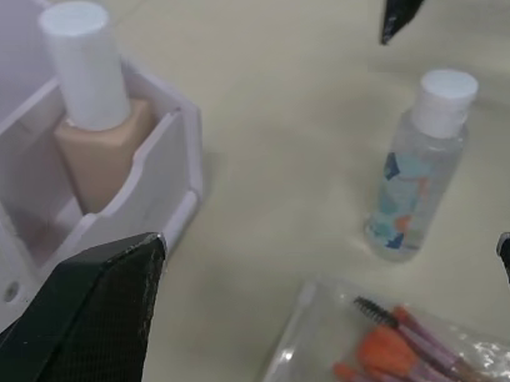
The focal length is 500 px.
Should a planner that only sees the right half of the picture be able to grasp the beige bottle near (105,125)? no
Which direction, right or left in the image, do you nudge the white cap near (446,93) to move it nearer the beige bottle near (105,125)? left
Which way, left or right, should the white cap near (446,93) be pushed, as seen from the camera, to bring it to the middle of the picture? left
